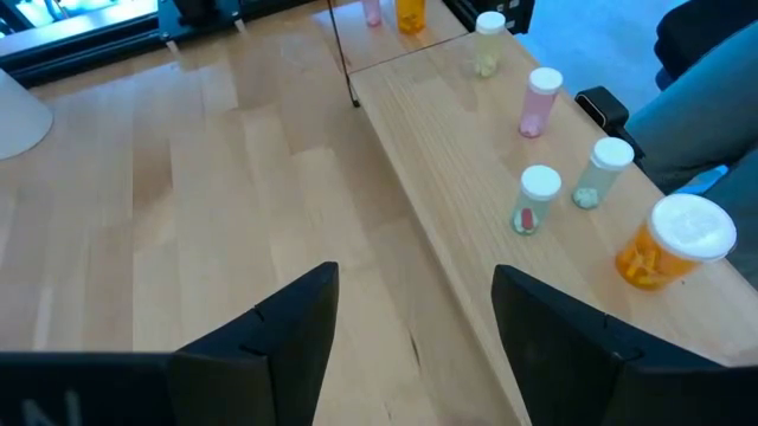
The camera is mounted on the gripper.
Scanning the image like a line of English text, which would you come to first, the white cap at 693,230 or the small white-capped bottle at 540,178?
the small white-capped bottle
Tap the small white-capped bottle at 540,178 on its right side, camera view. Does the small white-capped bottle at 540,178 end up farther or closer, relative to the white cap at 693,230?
farther
